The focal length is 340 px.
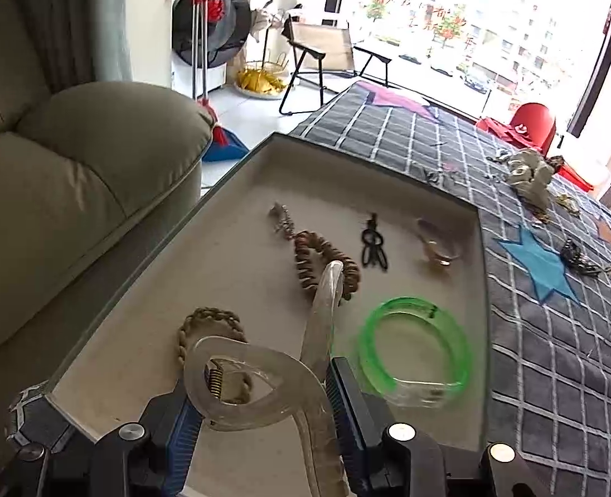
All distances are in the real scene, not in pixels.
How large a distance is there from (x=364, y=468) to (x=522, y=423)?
0.645ft

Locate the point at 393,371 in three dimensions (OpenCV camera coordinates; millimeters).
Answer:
(55, 74, 197)

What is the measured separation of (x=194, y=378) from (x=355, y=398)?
1.95 inches

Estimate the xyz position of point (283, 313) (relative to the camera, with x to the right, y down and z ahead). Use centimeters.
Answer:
(-1.3, 4.1, 21.2)

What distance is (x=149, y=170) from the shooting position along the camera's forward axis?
1.513 feet

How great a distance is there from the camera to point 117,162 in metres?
0.44

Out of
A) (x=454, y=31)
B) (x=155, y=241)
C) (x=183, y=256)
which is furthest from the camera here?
(x=454, y=31)

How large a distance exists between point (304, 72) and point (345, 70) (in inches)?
11.35

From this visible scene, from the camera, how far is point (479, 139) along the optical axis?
0.57 meters

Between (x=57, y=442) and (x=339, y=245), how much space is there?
0.771 feet

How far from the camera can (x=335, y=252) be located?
0.24 metres

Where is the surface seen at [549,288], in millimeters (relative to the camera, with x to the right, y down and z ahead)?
(261, 35, 298)

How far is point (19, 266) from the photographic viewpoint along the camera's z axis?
32.4 cm

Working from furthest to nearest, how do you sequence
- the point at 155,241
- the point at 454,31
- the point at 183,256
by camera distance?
the point at 454,31 > the point at 155,241 > the point at 183,256

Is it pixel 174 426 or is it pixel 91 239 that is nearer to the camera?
pixel 174 426

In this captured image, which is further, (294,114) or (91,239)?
(294,114)

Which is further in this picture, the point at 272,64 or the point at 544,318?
the point at 272,64

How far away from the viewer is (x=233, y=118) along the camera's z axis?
164.9 cm

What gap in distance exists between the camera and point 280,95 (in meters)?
1.94

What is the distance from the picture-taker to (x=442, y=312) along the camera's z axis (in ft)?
0.72

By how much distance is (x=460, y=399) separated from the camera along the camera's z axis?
0.615 ft

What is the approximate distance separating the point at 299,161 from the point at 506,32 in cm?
220.9

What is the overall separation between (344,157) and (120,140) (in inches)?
13.92
